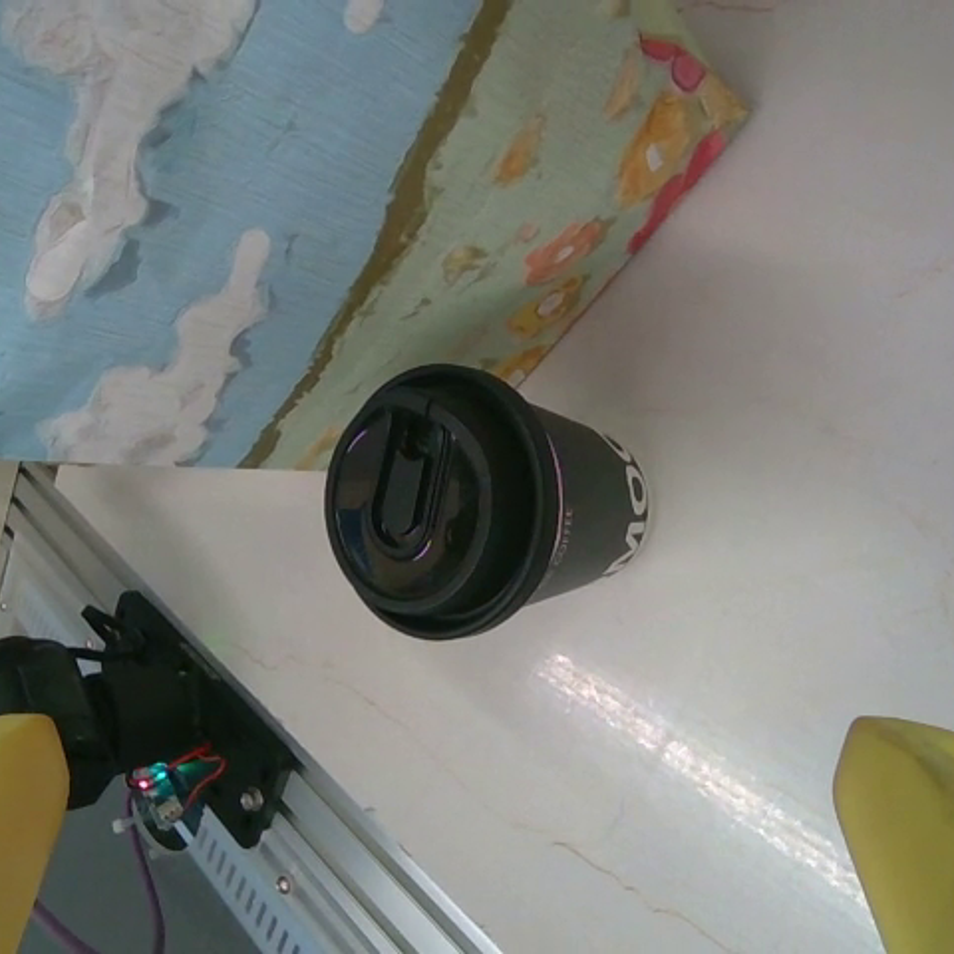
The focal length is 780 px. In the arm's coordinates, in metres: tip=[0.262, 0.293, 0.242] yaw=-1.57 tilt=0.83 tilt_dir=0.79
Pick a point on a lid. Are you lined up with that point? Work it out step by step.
Lid: at (432, 501)
Where the gripper would land if lowered straight down: (848, 615)
Offset right in the image ≈ -0.088 m
Offset up in the image ≈ 0.037 m
Image right, in the arm's axes = (cos(yaw), sin(yaw)) = (cos(-1.57), sin(-1.57)) = (0.001, -1.000)
Image up, in the arm's axes = (-sin(yaw), cos(yaw)) = (1.000, 0.001)
Move = offset right × image right + offset up × image up = -0.088 × (0.001, -1.000) + 0.037 × (1.000, 0.001) = (0.037, 0.088) m
Target = tip + move = (0.262, 0.293) + (0.037, 0.088) = (0.299, 0.381) m
Length of the move = √(0.037² + 0.088²) = 0.095 m
Lined up (within 0.02 m)? 0.095 ≥ 0.02, so no
